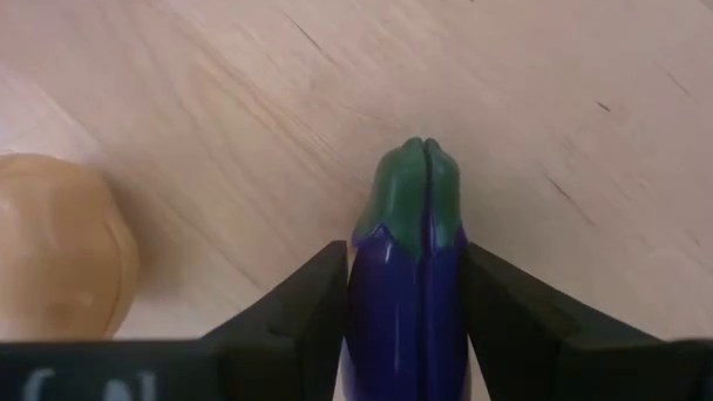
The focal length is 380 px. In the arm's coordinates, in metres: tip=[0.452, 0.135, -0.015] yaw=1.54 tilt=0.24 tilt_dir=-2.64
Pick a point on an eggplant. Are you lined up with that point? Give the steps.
Eggplant: pixel (408, 276)
Spot straight below the gripper: (410, 257)
Offset right in the image ≈ 0.000 m
Offset up in the image ≈ 0.003 m
Image right, in the arm's axes = (cos(yaw), sin(yaw)) = (cos(1.54), sin(1.54)) = (0.031, 1.000)
Image up, in the arm's axes = (-sin(yaw), cos(yaw)) = (-1.000, 0.031)
Move = offset right × image right + offset up × image up = 0.000 × (0.031, 1.000) + 0.003 × (-1.000, 0.031) = (-0.003, 0.000) m
New position = tip + move = (0.452, 0.135) + (-0.003, 0.000) = (0.449, 0.135) m
Distance to move = √((-0.003)² + 0.000²) = 0.003 m
Lined up (within 0.02 m)? 0.003 < 0.02, so yes
